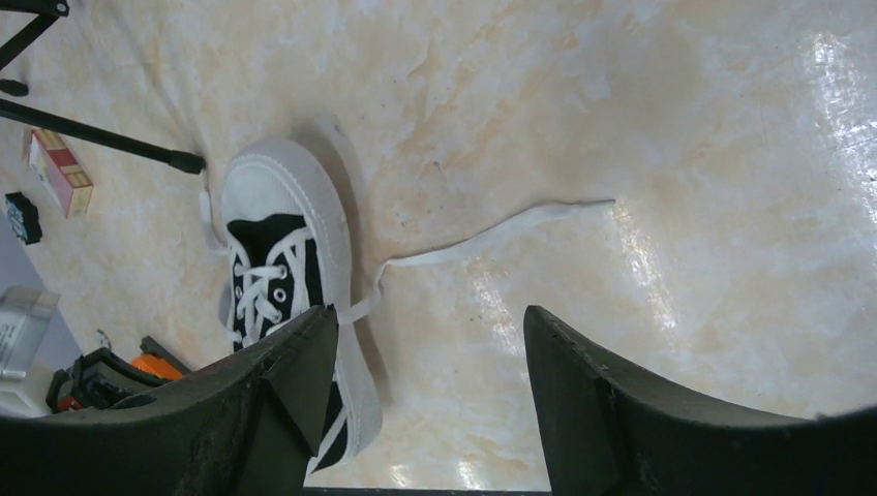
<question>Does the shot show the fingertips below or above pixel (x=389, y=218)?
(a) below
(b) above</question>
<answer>a</answer>
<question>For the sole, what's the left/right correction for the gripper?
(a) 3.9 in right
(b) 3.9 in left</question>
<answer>b</answer>
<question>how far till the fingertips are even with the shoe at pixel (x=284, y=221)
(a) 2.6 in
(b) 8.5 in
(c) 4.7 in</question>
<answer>c</answer>
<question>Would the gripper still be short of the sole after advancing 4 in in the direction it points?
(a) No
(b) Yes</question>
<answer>b</answer>
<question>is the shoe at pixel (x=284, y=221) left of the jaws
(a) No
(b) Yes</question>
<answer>b</answer>
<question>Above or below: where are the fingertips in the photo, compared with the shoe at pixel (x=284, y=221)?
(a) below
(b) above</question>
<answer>a</answer>
